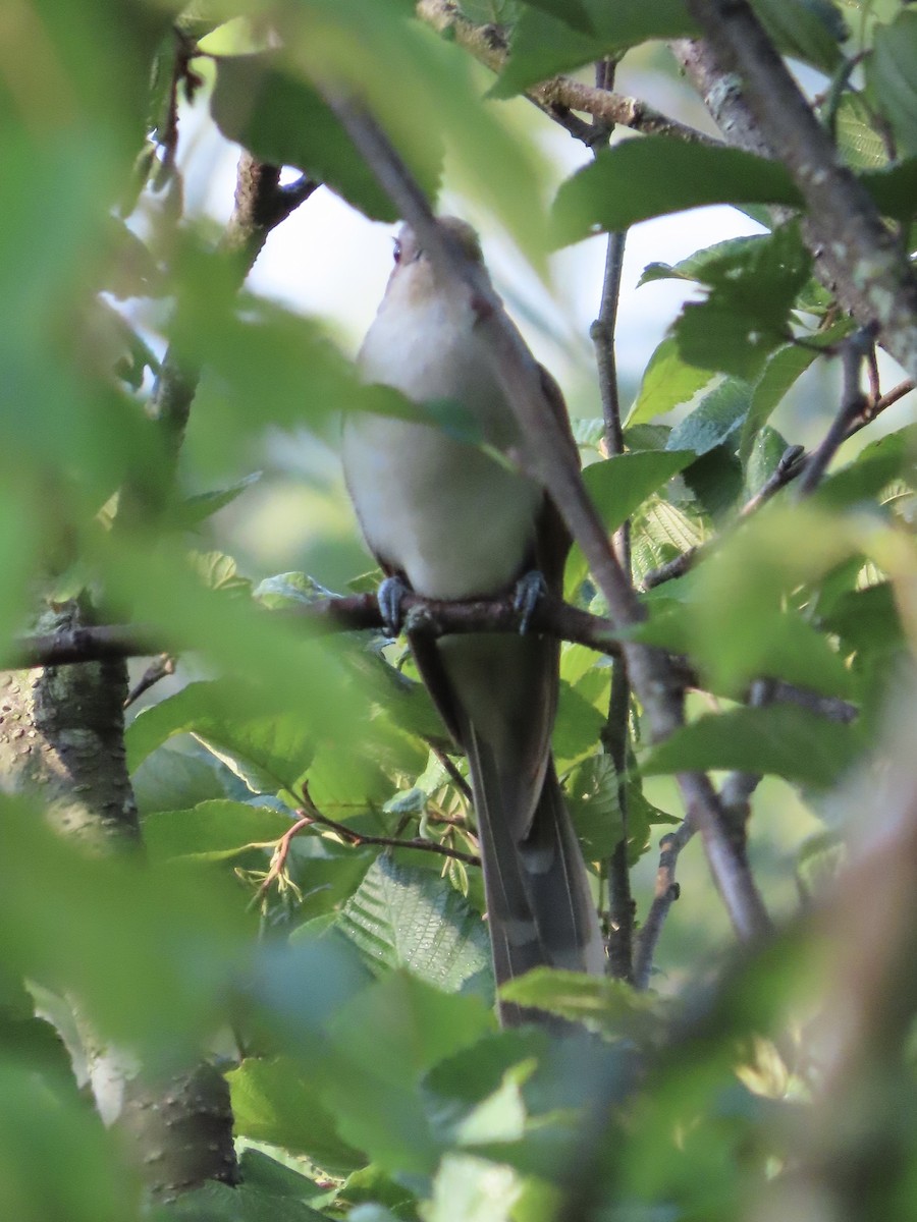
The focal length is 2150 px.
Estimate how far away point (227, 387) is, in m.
0.39
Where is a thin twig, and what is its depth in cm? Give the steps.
Pixel: (618, 543)
Opposite edges: (604, 66), (626, 976)
Size in the image = sqrt((626 - 604)^2 + (976 - 66)^2) = 910 px
Real size: about 30.4 cm
Distance = focal length * real size / size in the image = 2150 * 30.4 / 910 = 71.8 cm
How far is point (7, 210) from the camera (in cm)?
37.0
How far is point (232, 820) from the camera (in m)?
0.71
